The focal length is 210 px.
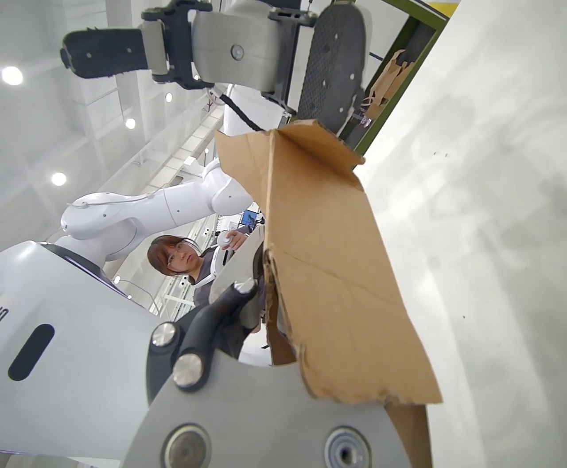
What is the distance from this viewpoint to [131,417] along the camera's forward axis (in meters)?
0.27

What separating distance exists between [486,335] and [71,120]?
5.52 meters

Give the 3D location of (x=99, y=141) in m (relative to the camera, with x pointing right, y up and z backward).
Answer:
(-3.518, 1.559, -3.994)

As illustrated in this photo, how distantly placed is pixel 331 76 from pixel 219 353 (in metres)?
0.13

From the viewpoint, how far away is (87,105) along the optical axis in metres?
3.61

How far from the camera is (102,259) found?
15.73 inches

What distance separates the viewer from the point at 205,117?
6.41 metres

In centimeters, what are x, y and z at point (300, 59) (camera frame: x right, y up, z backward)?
(1.3, 9.0, -11.4)

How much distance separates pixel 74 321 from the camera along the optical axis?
26.9 cm

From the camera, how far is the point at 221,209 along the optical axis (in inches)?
16.60

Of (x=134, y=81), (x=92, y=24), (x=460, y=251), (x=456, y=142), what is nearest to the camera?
(x=460, y=251)

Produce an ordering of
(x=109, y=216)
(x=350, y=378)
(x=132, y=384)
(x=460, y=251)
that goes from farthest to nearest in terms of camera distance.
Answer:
1. (x=109, y=216)
2. (x=132, y=384)
3. (x=460, y=251)
4. (x=350, y=378)

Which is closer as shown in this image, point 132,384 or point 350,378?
point 350,378

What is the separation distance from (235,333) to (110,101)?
18.423ft

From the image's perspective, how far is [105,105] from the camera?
3.92 m

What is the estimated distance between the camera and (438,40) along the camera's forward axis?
1.054 ft

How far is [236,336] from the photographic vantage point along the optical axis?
0.07 metres

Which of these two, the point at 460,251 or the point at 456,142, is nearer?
the point at 460,251

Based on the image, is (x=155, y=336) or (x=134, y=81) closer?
(x=155, y=336)

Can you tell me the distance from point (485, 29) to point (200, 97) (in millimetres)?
7335

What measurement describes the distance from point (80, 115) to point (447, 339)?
18.245 feet

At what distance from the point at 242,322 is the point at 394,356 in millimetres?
53

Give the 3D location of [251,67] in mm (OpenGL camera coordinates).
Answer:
(-16, 97, -131)
